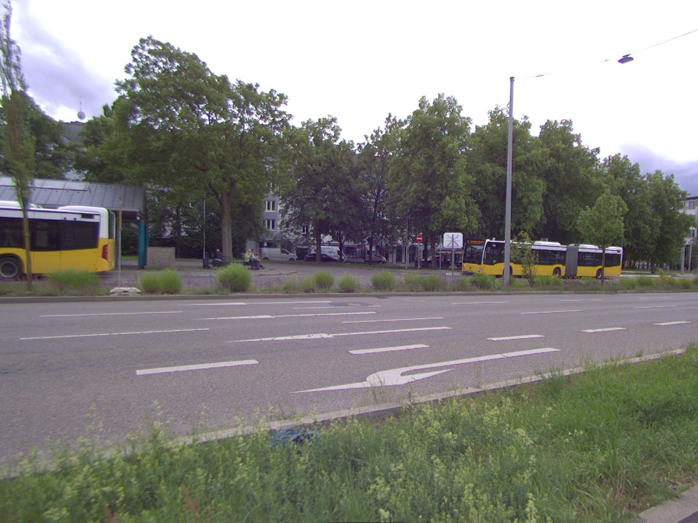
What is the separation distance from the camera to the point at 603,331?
8590mm

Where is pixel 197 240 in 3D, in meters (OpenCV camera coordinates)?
(-15.16, -2.06, 44.06)

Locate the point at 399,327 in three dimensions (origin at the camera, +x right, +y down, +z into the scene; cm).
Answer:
(103, 129, 865)

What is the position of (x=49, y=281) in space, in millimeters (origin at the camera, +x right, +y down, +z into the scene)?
(-8790, 577, 13091)

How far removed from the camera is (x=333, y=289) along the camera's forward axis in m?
16.7

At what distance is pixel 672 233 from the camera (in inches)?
2306

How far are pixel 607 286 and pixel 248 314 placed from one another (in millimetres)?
22818

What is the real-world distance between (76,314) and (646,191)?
71129mm

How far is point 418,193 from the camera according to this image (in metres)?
39.8

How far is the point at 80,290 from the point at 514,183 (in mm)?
33921

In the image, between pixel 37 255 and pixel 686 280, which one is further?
pixel 686 280

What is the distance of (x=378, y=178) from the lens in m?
44.4

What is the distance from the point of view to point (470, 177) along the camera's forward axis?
35093mm

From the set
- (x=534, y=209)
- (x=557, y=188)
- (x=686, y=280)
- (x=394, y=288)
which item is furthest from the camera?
(x=557, y=188)

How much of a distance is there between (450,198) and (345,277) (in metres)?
19.9

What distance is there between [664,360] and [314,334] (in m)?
5.23

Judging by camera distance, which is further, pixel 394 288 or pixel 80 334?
pixel 394 288

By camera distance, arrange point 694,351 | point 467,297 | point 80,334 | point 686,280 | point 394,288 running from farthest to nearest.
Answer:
point 686,280, point 394,288, point 467,297, point 80,334, point 694,351

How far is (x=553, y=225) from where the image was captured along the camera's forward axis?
43919 mm

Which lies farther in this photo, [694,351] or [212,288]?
[212,288]

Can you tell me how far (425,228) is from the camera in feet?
129

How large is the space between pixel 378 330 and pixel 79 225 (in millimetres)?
16029

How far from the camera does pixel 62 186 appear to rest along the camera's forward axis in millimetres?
25046
